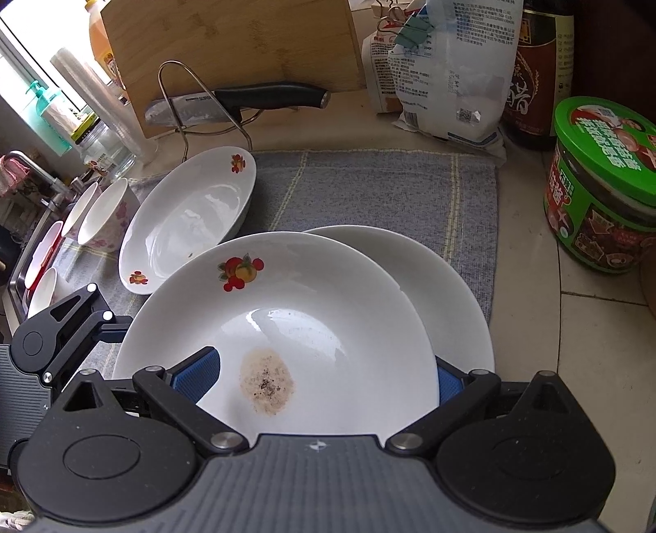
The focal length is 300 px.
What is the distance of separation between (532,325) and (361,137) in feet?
0.738

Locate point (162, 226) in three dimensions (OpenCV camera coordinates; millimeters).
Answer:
(-179, -63, 316)

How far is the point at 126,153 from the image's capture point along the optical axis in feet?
1.611

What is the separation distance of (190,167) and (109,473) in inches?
13.43

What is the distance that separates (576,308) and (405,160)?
176mm

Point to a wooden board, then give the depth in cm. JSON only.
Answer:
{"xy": [229, 45], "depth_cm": 23.6}

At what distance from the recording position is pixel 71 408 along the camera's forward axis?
6.0 centimetres

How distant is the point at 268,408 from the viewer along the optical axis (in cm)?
15.1

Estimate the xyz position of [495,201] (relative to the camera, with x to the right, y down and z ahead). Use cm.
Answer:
(12.7, -5.6, 18.6)

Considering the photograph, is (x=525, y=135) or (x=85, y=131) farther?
(x=85, y=131)

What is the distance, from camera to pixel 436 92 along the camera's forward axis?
0.194 meters

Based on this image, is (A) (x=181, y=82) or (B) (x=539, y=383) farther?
(A) (x=181, y=82)

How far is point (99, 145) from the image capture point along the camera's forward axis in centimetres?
43.6

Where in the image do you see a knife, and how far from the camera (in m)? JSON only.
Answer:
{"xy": [245, 102], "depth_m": 0.264}

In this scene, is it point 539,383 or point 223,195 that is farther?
point 223,195

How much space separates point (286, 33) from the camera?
21.1 cm

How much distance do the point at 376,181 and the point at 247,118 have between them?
176 millimetres

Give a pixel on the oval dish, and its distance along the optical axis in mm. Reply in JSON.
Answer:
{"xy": [188, 217], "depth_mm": 304}

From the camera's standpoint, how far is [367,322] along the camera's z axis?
5.65 inches

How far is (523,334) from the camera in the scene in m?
0.146

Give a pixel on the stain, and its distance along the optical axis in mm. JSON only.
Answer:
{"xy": [267, 383], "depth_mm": 158}
